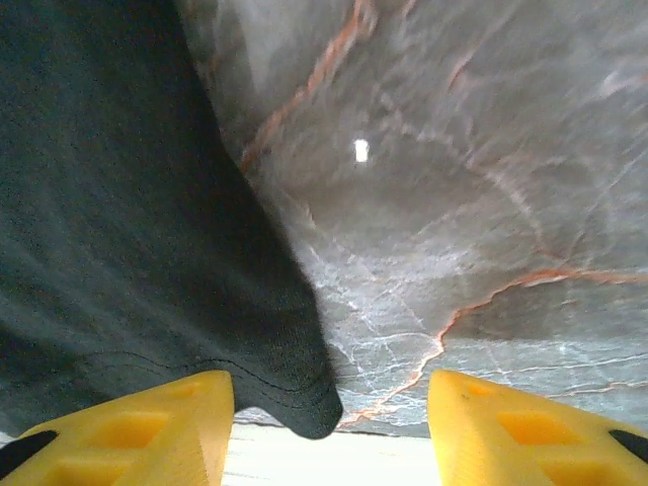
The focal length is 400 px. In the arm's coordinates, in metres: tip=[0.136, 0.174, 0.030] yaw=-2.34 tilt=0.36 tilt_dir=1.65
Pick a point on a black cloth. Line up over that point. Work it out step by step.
Black cloth: at (149, 273)
Going straight down, the gripper lands at: (346, 326)
Error right in the image: about -0.047 m
Error up in the image: about 0.018 m
Image right, in the arm's axes = (cos(yaw), sin(yaw)) = (cos(-2.34), sin(-2.34)) = (-0.696, -0.718)
Image up, in the arm's axes = (-sin(yaw), cos(yaw)) = (0.718, -0.696)
Move = error right * image right + error up * image up = -0.047 * (-0.696, -0.718) + 0.018 * (0.718, -0.696) = (0.046, 0.021) m
Target = tip + move = (0.136, 0.174) + (0.046, 0.021) = (0.182, 0.195) m
Distance to move = sqrt(0.046^2 + 0.021^2) = 0.051 m
Lined up before moving (within 0.02 m)? 0.051 >= 0.02, so no
